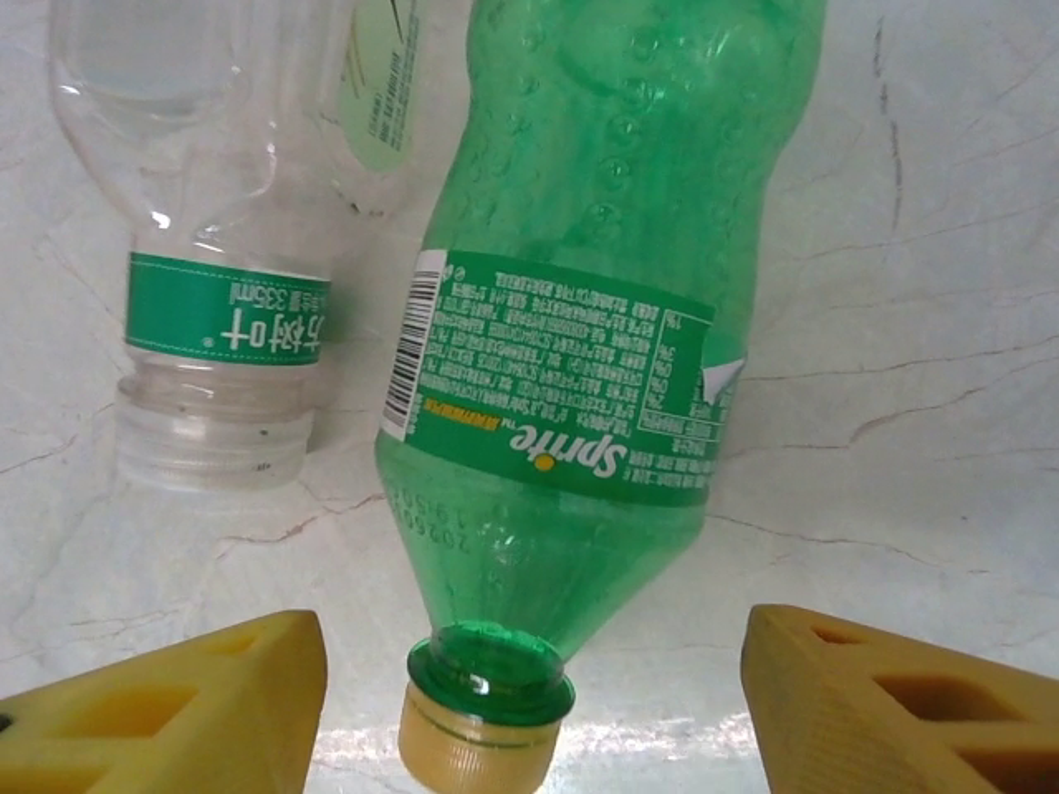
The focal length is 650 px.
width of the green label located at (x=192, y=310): 0.02 meters
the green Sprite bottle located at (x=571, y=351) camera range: 0.09 meters
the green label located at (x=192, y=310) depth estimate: 0.12 meters
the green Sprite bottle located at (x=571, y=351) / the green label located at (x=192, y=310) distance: 0.08 meters
